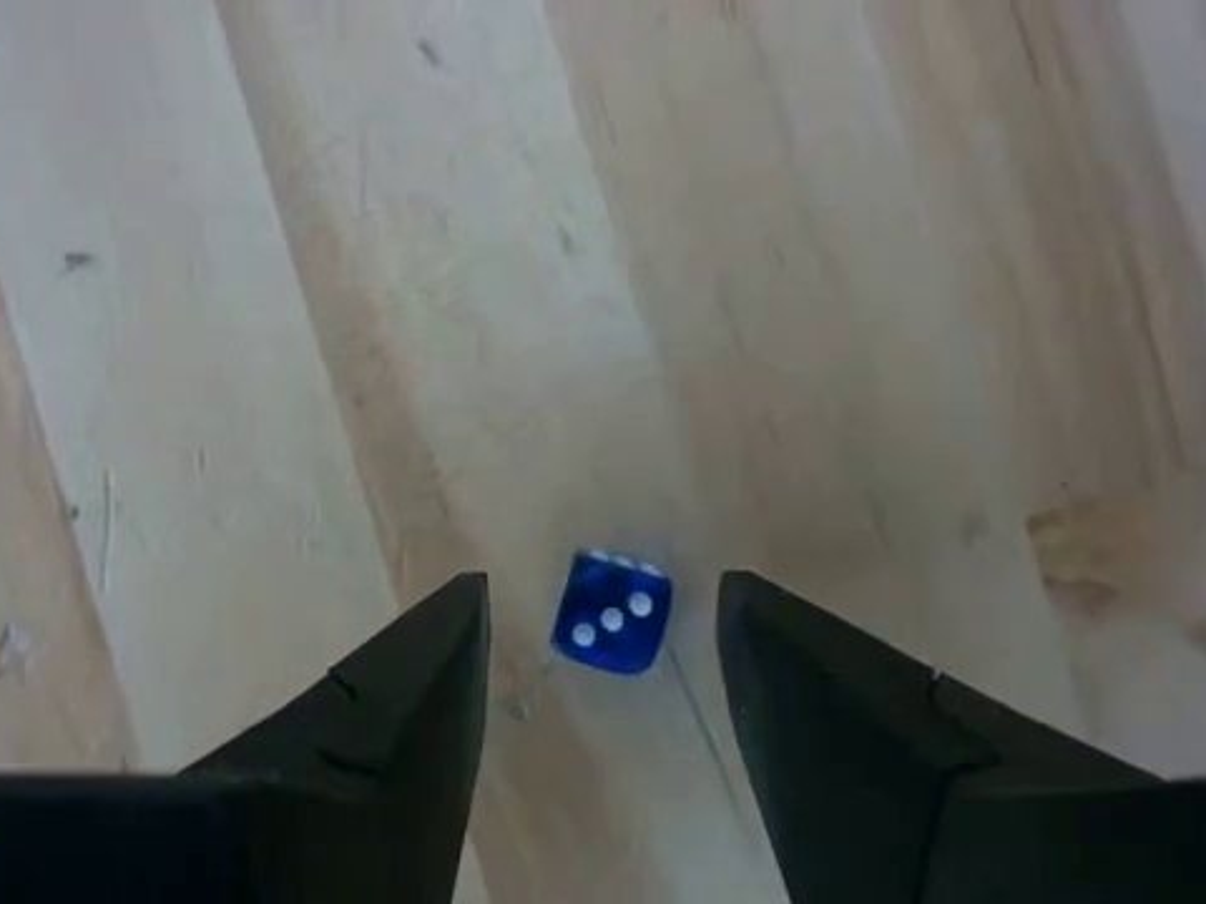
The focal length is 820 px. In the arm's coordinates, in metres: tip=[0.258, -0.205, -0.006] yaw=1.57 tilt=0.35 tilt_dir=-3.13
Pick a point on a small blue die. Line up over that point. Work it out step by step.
Small blue die: at (609, 631)
Where the gripper would land: (610, 600)
Error right in the picture ≈ -0.001 m
Error up in the picture ≈ -0.003 m
Picture right, in the arm's axes = (cos(yaw), sin(yaw)) = (cos(1.57), sin(1.57)) = (0.001, 1.000)
Picture up, in the arm's axes = (-sin(yaw), cos(yaw)) = (-1.000, 0.001)
Move = error right × picture right + error up × picture up = -0.001 × (0.001, 1.000) + (-0.003) × (-1.000, 0.001) = (0.003, -0.001) m
Target = tip + move = (0.258, -0.205) + (0.003, -0.001) = (0.261, -0.206) m
Length of the move = √(0.003² + (-0.001)²) = 0.003 m
Lined up before moving (within 0.02 m)? 0.003 < 0.02, so yes
